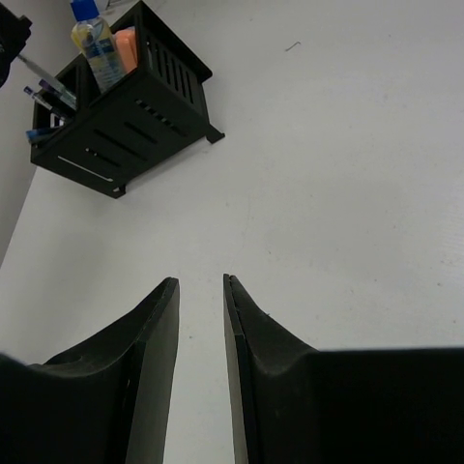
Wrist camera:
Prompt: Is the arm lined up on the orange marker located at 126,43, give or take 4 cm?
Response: no

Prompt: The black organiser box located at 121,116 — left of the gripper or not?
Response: yes

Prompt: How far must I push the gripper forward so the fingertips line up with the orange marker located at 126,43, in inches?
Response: ~11.9 in

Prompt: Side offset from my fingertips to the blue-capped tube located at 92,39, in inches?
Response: left by 4.4 in

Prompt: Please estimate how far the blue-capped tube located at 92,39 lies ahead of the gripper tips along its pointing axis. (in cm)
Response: ~30.1 cm

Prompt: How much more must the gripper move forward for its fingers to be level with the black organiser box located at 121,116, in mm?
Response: ~265 mm

